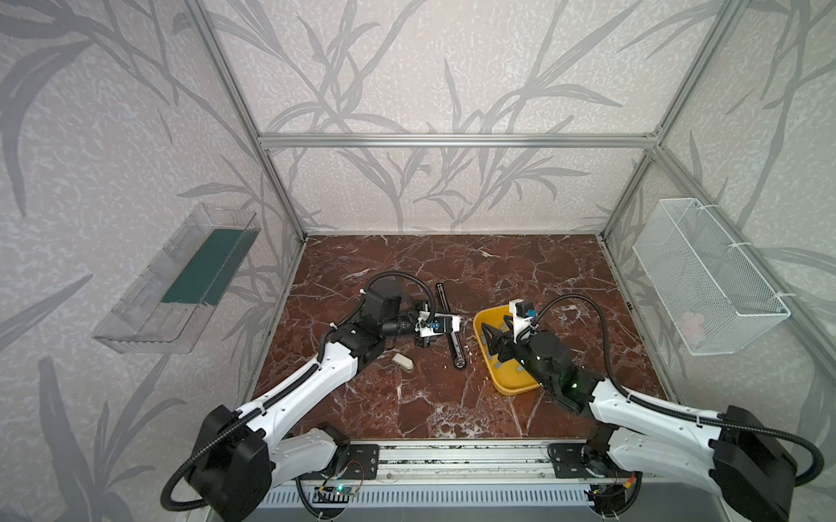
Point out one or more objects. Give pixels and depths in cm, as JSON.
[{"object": "white wire mesh basket", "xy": [705, 302], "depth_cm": 79.9}, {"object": "pink object in basket", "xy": [691, 322], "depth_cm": 75.0}, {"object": "aluminium base rail", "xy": [352, 460], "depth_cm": 74.7}]
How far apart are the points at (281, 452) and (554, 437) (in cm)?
62.2
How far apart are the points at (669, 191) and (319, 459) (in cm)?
114.2
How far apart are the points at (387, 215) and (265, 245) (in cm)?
42.8
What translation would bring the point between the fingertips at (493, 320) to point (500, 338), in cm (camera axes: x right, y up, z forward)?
0.2, -2.2, -9.0
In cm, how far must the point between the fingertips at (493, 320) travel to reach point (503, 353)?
11.0
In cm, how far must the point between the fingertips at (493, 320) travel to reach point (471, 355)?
17.6
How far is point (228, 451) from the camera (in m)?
0.44
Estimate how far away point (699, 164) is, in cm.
84.7
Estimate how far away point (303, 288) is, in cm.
108.2
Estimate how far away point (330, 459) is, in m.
0.64
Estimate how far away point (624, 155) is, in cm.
103.2
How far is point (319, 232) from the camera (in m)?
1.27
